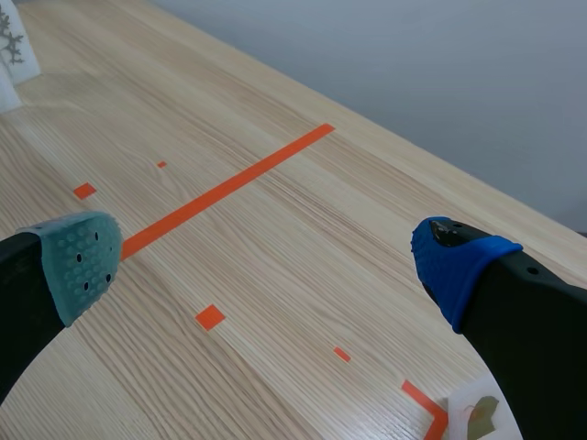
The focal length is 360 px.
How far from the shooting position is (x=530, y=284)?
0.074 m

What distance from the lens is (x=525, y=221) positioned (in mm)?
456

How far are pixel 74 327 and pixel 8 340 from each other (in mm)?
262

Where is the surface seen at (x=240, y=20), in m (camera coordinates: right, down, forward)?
(-0.143, -0.483, 0.869)

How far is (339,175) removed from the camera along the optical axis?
18.55 inches

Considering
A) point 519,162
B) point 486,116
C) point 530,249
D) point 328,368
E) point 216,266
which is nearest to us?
point 328,368

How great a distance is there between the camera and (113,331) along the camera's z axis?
0.301 metres

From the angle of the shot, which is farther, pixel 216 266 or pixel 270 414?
pixel 216 266

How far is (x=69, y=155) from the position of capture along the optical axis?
433 millimetres

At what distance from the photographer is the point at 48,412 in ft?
0.843

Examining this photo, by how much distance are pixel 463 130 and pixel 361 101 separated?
1.104 feet

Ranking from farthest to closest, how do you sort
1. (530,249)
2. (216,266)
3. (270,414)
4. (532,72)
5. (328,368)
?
(532,72) > (530,249) > (216,266) > (328,368) > (270,414)

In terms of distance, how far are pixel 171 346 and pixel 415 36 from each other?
0.898 m

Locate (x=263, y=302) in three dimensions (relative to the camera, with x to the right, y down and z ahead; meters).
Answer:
(-0.033, 0.080, 0.337)

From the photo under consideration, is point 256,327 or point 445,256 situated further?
point 256,327

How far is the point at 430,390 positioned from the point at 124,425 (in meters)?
0.243

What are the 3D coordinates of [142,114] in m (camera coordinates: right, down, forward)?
(-0.222, -0.147, 0.506)

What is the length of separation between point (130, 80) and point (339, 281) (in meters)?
0.460

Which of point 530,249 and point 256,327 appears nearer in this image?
point 256,327

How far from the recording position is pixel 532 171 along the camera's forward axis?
47.60 inches

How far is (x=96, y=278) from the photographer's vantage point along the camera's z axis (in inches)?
4.11

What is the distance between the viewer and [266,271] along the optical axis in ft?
1.181

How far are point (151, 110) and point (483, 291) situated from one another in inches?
20.78
